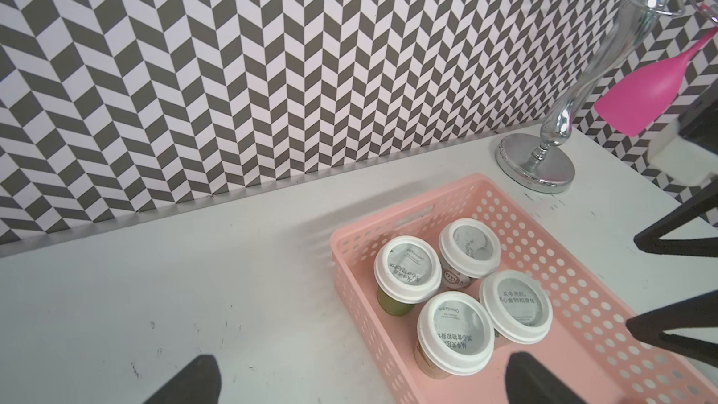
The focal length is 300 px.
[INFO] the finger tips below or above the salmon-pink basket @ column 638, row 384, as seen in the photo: Above.
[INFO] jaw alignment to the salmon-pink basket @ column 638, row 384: Right by 31.4cm, then down by 23.0cm.
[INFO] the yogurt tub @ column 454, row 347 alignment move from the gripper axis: Right by 10.2cm, then down by 16.2cm.
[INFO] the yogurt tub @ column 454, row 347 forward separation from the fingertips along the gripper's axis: 12.6cm.
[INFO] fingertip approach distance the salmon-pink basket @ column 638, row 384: 13.3cm.
